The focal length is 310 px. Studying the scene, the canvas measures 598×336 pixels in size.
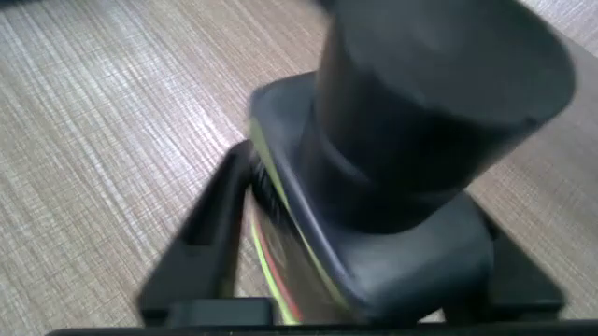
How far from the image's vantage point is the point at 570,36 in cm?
29.3

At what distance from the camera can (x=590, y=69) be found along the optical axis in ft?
0.961

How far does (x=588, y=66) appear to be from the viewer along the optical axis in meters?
0.292
